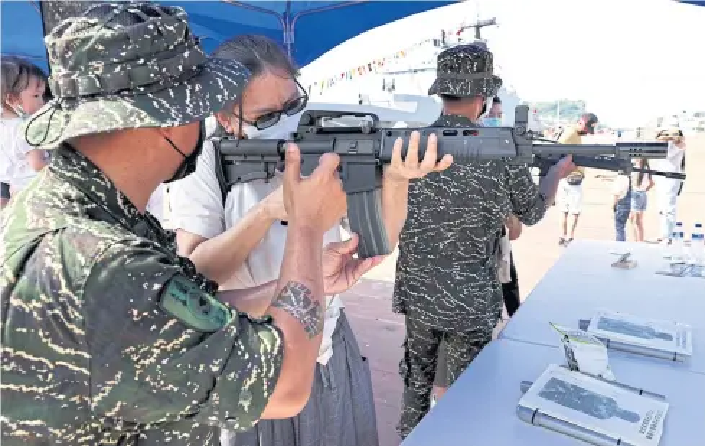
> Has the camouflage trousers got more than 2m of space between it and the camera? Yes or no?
Yes.
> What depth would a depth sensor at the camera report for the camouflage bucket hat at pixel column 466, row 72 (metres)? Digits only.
2.53
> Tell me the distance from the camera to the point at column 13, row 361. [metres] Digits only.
1.21
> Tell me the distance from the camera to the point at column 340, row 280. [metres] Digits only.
1.94
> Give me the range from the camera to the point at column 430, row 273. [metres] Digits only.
2.63
